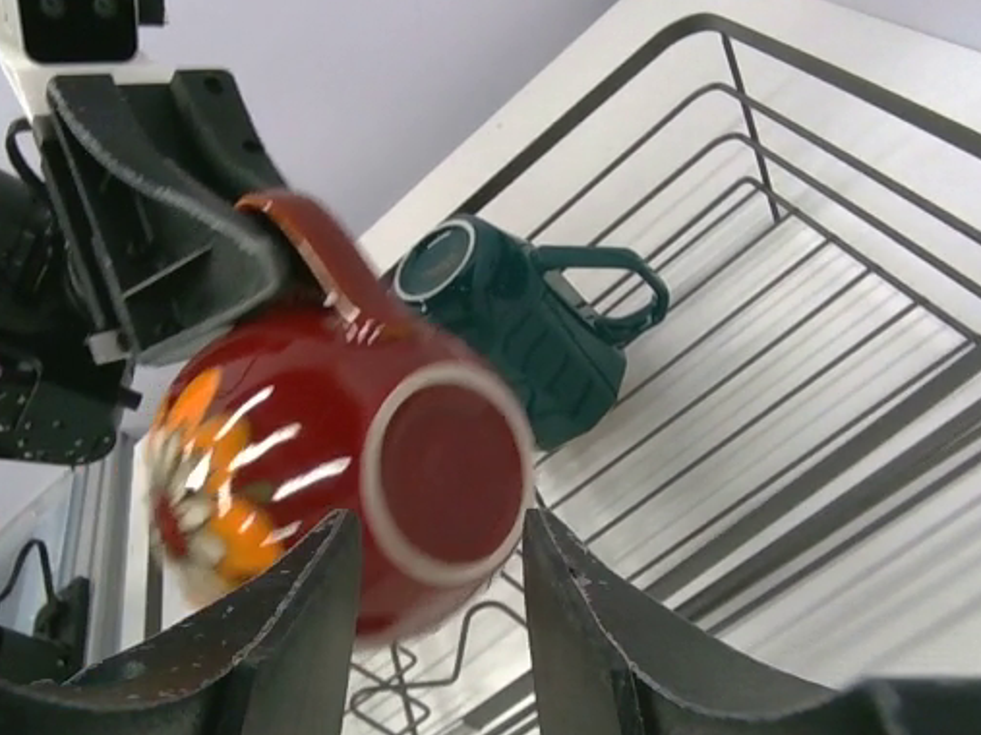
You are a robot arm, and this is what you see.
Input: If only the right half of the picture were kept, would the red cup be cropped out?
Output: Yes.
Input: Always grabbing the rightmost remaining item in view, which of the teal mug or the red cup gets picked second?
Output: The red cup.
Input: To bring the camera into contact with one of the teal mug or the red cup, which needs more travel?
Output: The teal mug.
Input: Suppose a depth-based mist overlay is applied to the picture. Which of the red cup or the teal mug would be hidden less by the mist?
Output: The red cup.
